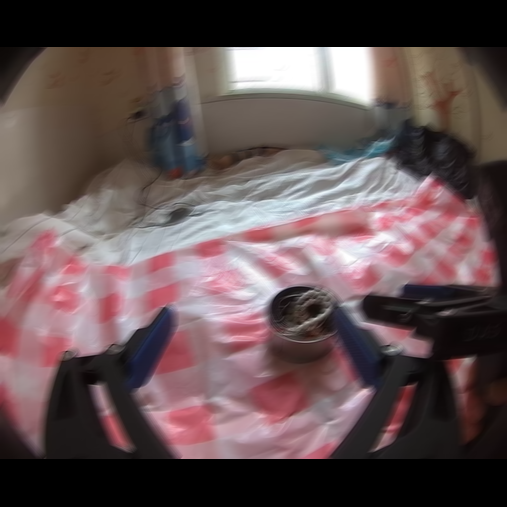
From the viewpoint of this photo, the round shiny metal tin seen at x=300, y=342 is 19.1 cm away.
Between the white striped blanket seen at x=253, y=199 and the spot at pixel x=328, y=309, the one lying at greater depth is the white striped blanket seen at x=253, y=199.
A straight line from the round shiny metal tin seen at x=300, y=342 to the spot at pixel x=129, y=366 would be 17.5 cm long.
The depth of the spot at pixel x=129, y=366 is 5.8 cm.
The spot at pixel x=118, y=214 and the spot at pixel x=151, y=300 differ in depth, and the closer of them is the spot at pixel x=151, y=300.
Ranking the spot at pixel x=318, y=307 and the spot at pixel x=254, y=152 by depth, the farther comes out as the spot at pixel x=254, y=152.
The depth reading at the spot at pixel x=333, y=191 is 60.8 cm.
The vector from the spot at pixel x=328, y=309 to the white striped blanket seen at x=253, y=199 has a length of 53.0 cm.
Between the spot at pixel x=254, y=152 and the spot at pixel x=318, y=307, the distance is 92.8 cm.
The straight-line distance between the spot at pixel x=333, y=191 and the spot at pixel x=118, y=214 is 76.5 cm.
